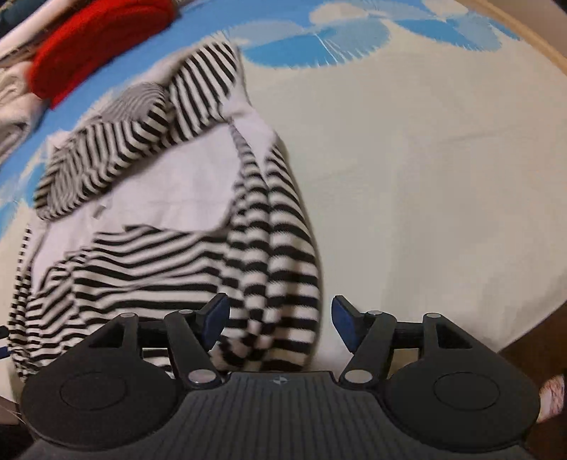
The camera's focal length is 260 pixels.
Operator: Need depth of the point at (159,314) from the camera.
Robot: 7.8 inches
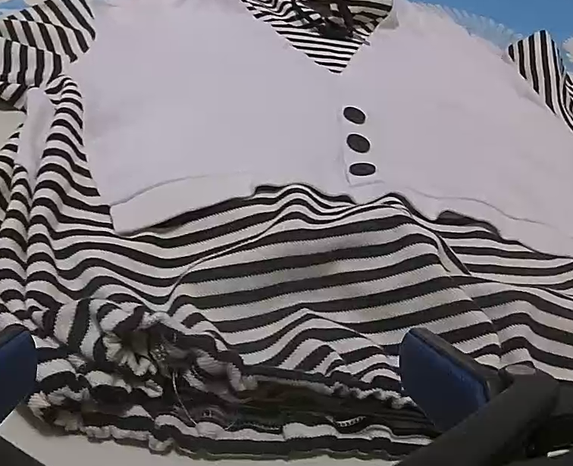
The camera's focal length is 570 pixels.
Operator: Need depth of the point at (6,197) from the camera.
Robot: 13.6 inches
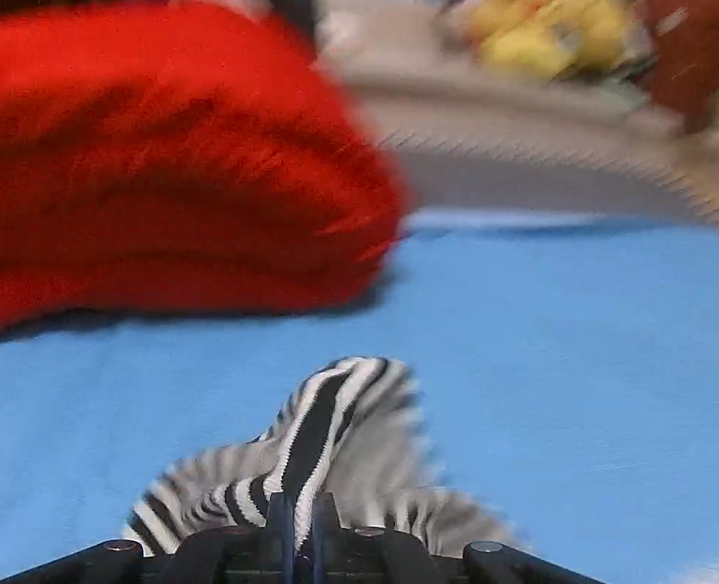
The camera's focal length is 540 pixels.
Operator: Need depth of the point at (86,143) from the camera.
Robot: 11.8 inches
